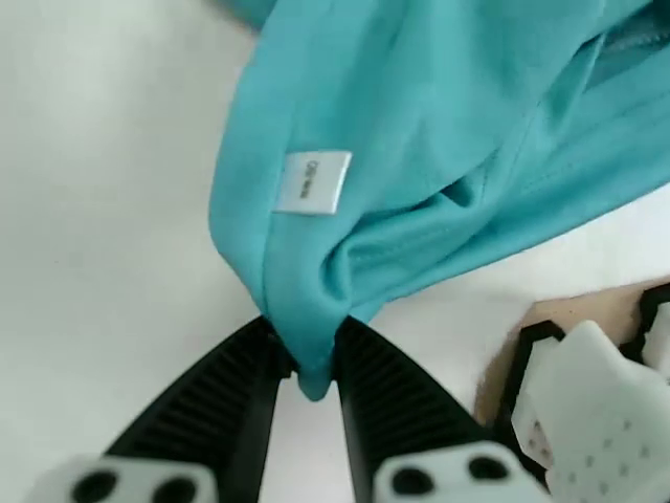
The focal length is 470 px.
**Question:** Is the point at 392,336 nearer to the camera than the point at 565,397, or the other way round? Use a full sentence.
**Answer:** Between the point at 565,397 and the point at 392,336, the one more in the foreground is the point at 565,397.

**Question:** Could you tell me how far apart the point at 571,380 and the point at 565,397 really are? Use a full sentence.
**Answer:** Measured in 3D, the distance from the point at 571,380 to the point at 565,397 is 0.7 cm.

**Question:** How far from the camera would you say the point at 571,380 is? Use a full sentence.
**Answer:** Relative to the camera, the point at 571,380 sits at a depth of 18.0 cm.

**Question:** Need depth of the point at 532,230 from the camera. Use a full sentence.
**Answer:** The estimated depth of the point at 532,230 from the camera is 17.1 cm.

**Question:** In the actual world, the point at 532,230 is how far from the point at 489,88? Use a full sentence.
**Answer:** distance from the point at 532,230 to the point at 489,88 is roughly 5.6 cm

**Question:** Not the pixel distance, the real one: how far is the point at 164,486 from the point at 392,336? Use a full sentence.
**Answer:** Taking depth into account, the point at 164,486 and the point at 392,336 are 16.6 cm apart.

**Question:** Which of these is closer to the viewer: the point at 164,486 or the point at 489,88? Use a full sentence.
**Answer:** Between the point at 164,486 and the point at 489,88, the one more in the foreground is the point at 164,486.

